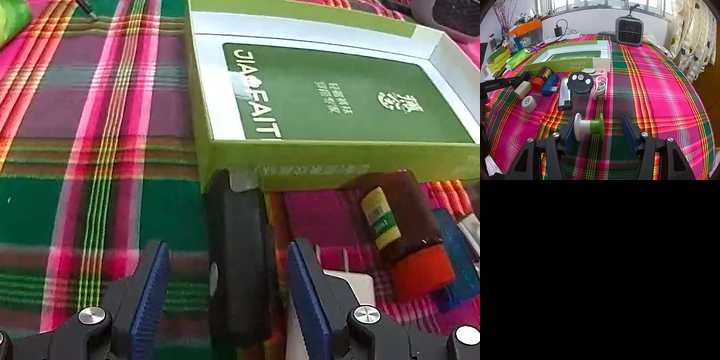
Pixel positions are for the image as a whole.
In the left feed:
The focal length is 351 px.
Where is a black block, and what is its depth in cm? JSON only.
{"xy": [238, 261], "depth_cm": 11.5}
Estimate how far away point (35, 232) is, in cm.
13.4
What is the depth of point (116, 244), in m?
0.138
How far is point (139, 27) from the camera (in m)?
0.246
